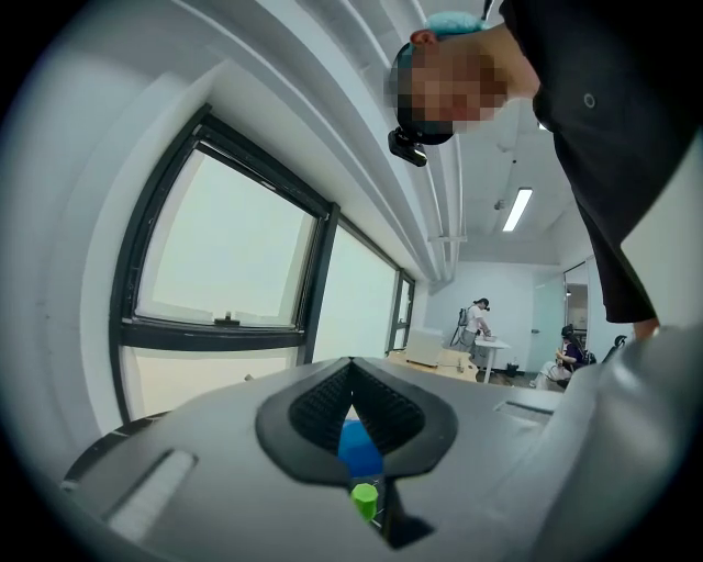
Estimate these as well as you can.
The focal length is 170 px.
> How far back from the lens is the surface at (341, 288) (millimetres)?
Somewhere near 1314 mm.
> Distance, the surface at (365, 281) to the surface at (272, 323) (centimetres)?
Somewhere around 100.9 cm.
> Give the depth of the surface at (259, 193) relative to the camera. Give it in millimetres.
About 735 mm from the camera.
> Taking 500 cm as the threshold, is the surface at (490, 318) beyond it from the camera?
no
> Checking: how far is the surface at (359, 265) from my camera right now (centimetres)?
155.6 cm from the camera.
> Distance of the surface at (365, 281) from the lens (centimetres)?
I'd say 165.9 cm.
